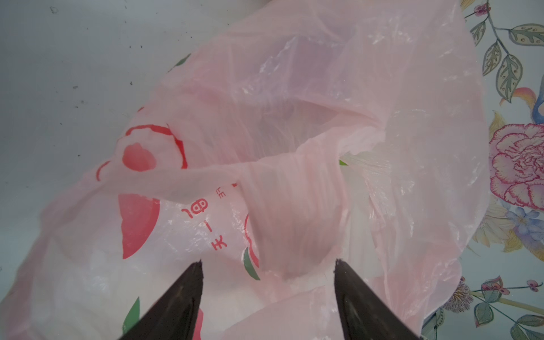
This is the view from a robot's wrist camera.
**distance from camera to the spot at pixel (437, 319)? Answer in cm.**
49.0 cm

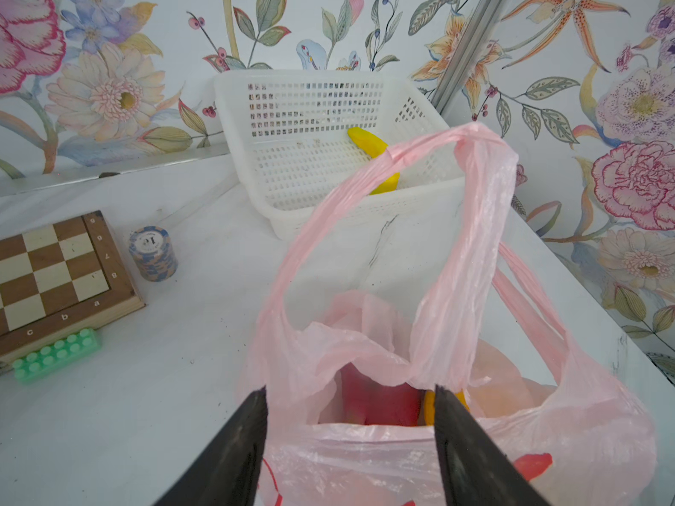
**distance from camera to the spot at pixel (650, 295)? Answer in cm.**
48.5 cm

